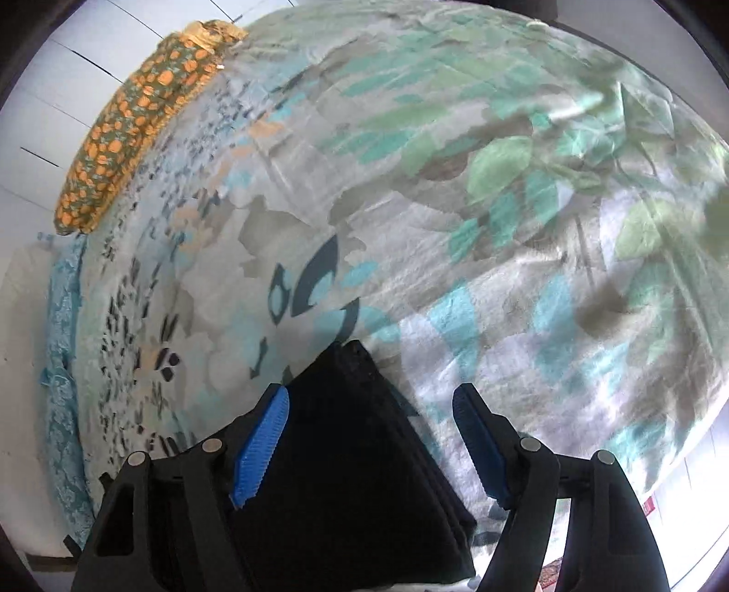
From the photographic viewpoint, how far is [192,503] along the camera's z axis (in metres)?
0.043

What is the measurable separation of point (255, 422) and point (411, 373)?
84mm

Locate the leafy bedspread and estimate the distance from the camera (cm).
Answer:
(456, 181), 15.6 cm

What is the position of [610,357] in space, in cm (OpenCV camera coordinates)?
(11.7, 2.7, 9.4)

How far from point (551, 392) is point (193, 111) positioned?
0.812 m

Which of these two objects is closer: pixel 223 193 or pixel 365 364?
pixel 365 364

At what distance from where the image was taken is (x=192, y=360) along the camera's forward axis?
0.741ft

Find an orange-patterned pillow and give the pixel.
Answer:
(134, 126)

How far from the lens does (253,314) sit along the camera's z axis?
20.1cm

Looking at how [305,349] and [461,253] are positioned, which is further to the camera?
[305,349]

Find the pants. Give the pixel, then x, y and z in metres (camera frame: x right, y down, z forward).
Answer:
(355, 457), at (-0.005, 0.086, 0.134)

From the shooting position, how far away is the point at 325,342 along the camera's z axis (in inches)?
6.57

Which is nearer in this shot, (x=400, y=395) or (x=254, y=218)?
(x=400, y=395)

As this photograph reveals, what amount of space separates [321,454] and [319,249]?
0.430ft

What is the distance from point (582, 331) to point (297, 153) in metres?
0.259

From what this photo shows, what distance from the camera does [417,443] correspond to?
4.92 inches

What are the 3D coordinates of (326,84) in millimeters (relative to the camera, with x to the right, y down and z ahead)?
(-44, -242, 255)

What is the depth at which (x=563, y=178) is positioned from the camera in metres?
0.125

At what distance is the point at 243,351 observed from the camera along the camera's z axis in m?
0.196

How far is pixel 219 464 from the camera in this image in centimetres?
6.2
